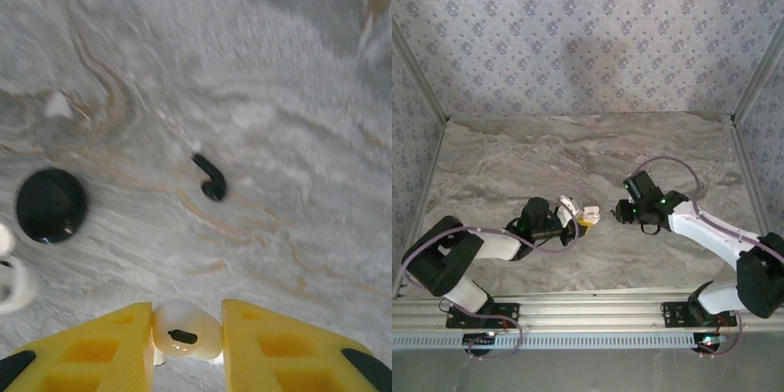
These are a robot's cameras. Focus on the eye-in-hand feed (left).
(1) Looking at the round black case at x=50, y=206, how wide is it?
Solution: 0.047 m
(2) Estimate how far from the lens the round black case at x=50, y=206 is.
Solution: 0.198 m
